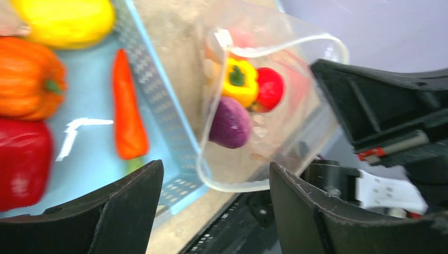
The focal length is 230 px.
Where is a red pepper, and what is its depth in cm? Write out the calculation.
Pixel: (25, 136)
Edges: (26, 121), (26, 206)
Span in the image = 206 - 121 = 85 px
Physical span ≈ 8.0 cm
Depth = focal length * physical span / span in the image = 230 * 8.0 / 85 = 21.6 cm
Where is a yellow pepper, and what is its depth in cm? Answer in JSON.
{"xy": [240, 85], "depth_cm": 31.9}
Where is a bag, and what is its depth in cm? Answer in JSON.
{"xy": [269, 121], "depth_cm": 44.3}
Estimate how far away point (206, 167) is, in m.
0.290
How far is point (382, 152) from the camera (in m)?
0.183
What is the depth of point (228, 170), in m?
0.407
